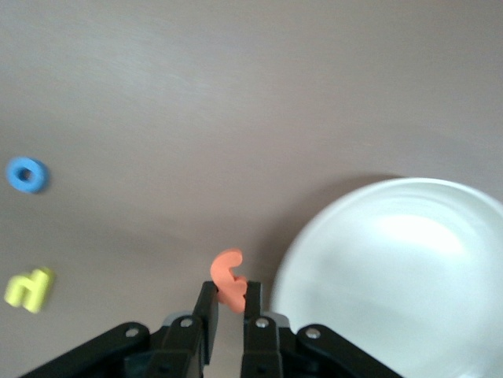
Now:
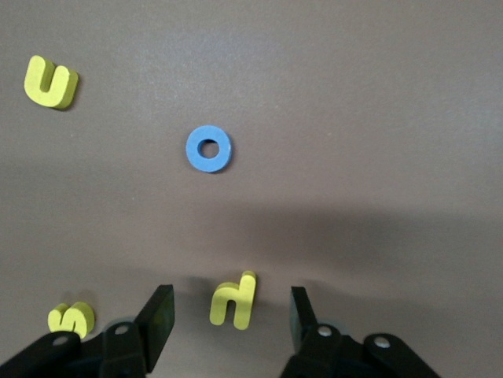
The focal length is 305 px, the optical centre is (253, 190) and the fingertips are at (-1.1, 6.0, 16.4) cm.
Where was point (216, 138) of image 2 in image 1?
[31, 168]
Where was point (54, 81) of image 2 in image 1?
out of view
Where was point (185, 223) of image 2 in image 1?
[3, 225]
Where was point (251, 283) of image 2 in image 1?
[42, 277]
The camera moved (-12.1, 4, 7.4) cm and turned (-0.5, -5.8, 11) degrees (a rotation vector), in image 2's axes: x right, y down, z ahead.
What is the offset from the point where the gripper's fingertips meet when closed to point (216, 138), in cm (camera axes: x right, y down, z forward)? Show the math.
In image 1: (31, 168)
Lens distortion: small
With the camera's turn undone = (31, 168) rotated by (0.5, 5.8, -11) degrees = (75, 204)
Shift in x = 75 - 216 = -141 px
Pixels from centre = 75 - 253 = -178 px
Depth = (focal length * move right - pixels from centre * move ahead) / shift = (305 * (-12.1) - (-178) * 7.4) / (-141) = (-3690.5 - (-1317.2)) / (-141) = -2373.3 / (-141) = 16.8 cm
Right of the camera = (x - centre x) * depth / focal length = (216 - 253) * 16.8 / 305 = -2.0 cm
Down from the camera = (y - centre y) * depth / focal length = (138 - 190) * 16.8 / 305 = -2.9 cm
From the fingertips = (right, down, depth) - fingertips = (-2.0, -2.9, 16.8) - (-1.1, 6.0, 16.4) = (-0.9, -8.9, 0.4) cm
Between the fingers? no
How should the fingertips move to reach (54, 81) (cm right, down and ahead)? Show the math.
In image 1: out of view, so can't triangulate
Depth ≈ 16.4 cm
Right of the camera = (x - centre x) * depth / focal length = (54 - 253) * 16.4 / 305 = -10.7 cm
Down from the camera = (y - centre y) * depth / focal length = (81 - 190) * 16.4 / 305 = -5.9 cm
From the fingertips = (right, down, depth) - fingertips = (-10.7, -5.9, 16.4) - (-1.1, 6.0, 16.4) = (-9.6, -11.9, 0.0) cm
Between the fingers? no
